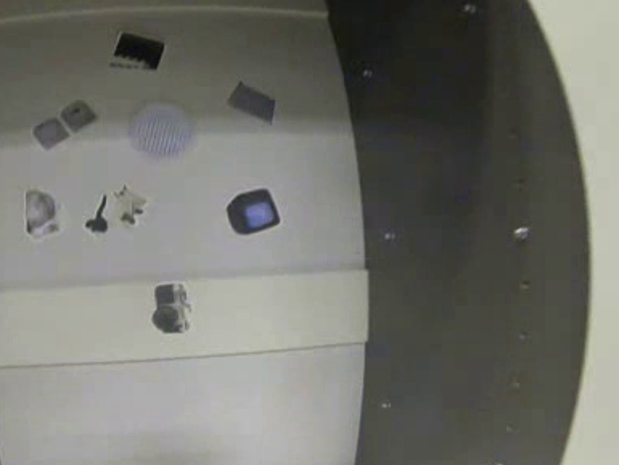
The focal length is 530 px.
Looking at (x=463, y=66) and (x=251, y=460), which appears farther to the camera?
(x=251, y=460)

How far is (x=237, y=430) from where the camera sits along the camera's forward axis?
0.437 metres

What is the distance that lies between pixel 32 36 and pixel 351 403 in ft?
1.619

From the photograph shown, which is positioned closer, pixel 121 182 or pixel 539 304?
pixel 539 304

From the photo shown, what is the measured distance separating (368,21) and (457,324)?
0.292 meters

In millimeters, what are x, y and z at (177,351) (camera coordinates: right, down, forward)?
(-109, 115, 424)

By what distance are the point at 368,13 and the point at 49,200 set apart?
34.2cm

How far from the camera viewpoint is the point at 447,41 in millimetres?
337

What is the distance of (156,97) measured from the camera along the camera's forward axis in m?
0.451

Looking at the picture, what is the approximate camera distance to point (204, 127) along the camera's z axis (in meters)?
0.462

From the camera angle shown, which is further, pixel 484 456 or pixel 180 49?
pixel 180 49

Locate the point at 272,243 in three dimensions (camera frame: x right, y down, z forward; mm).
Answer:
(-32, 11, 466)

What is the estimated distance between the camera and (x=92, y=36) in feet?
1.437

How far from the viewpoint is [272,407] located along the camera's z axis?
449 millimetres

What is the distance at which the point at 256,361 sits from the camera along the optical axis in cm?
44.8

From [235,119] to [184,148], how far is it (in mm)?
59

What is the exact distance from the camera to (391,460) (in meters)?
0.419

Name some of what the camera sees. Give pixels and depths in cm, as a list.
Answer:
- open shoe cabinet (164, 195): 44.1 cm
